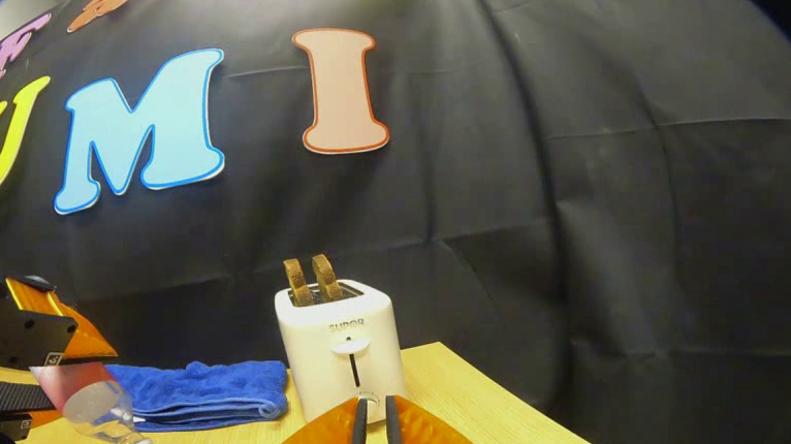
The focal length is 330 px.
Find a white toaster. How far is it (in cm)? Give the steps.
Location: (341, 334)
Edge pixels: (288, 363), (398, 343)
Size in the image = sqrt((398 - 288)^2 + (363 - 343)^2) = 112 px
True size: about 11.7 cm
Depth = focal length * true size / size in the image = 330 * 11.7 / 112 = 34.5 cm
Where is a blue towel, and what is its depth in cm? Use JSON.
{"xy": [193, 398], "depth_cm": 35.5}
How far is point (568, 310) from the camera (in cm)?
46.7
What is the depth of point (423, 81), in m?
0.587
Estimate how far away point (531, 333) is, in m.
0.523
